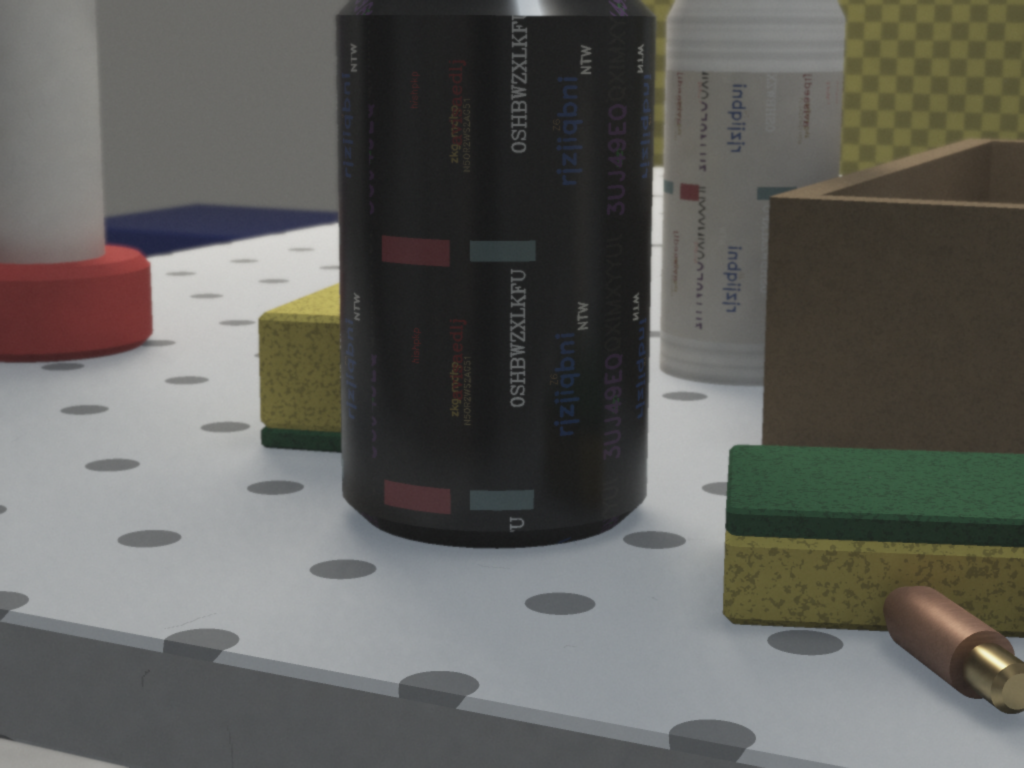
From this vantage point, how far off is the surface at [664, 50] in metres?
1.550
From the camera, how far is the plug near [956, 646] in metres?
0.335
Is the surface at [3, 453] in front of the surface at [981, 567], as seen from the camera? (yes/no)
no
How far is the surface at [953, 370] from the plug near [956, 646] in metres?
0.184
Estimate depth: the surface at [900, 550]. In metres, please.
0.370
